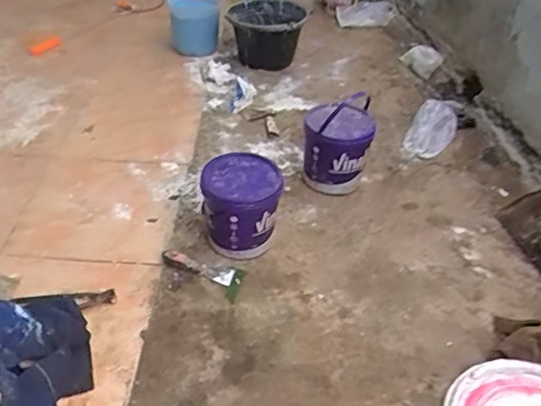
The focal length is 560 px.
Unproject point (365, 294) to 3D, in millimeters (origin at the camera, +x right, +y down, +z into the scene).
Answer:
(213, 207, 1271)

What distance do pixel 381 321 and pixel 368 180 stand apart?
0.47 metres

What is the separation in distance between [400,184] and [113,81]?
111.7 cm

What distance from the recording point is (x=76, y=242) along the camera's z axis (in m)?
1.36

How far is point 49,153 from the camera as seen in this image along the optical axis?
1.64m

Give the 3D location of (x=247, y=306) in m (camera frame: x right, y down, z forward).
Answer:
(-0.051, 0.227, 1.214)

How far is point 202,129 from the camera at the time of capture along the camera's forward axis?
5.814 feet

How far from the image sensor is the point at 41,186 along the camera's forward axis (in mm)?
1516

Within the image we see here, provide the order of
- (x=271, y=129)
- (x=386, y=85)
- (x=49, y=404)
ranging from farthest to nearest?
(x=386, y=85)
(x=271, y=129)
(x=49, y=404)

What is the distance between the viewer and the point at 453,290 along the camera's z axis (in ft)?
4.24

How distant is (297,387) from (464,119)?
1.18 m

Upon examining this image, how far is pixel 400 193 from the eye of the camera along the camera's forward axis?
1.57 m

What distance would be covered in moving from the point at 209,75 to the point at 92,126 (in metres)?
0.48

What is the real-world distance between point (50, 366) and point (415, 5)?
7.279ft

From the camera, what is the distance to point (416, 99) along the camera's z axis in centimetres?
193.2

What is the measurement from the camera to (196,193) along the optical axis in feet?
4.96

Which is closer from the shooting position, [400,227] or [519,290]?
[519,290]

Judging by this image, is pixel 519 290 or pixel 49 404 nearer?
pixel 49 404

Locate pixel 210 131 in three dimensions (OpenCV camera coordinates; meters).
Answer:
(-0.189, -0.225, 1.752)

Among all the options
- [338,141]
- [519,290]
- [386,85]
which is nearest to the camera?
[519,290]

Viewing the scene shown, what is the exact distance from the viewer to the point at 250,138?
1764 millimetres

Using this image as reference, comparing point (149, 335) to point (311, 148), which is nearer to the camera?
point (149, 335)

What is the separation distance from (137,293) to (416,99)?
3.932 ft
